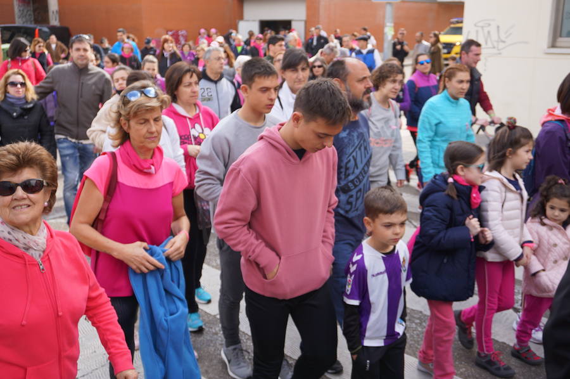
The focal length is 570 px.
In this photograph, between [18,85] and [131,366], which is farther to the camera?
[18,85]

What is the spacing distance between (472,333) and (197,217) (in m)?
2.41

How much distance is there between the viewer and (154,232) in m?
3.21

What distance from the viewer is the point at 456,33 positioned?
25438mm

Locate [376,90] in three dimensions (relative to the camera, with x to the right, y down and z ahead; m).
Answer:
(0.85, -0.92, 5.29)

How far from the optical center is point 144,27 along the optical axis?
29.6 metres

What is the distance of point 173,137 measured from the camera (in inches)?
167

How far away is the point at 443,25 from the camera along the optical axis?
1388 inches

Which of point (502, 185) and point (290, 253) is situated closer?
point (290, 253)

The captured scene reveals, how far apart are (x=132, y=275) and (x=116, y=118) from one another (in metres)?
0.89

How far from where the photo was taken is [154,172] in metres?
3.21

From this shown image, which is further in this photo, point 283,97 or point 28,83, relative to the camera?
point 28,83

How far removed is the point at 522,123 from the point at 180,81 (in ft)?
28.5

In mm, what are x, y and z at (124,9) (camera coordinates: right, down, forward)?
(-8476, -9479, 29875)

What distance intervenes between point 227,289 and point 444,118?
10.4 feet

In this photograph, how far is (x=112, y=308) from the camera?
263 centimetres

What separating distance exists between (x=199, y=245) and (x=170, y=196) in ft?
4.63

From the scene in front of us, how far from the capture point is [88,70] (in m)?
6.75

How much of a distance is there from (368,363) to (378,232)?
737mm

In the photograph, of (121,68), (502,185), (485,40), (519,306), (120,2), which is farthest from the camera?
(120,2)

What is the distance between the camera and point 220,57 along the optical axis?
6734 millimetres

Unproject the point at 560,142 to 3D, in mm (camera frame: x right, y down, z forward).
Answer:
(2211, -374, 4547)

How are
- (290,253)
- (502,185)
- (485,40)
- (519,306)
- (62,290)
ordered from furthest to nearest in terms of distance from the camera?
(485,40), (519,306), (502,185), (290,253), (62,290)
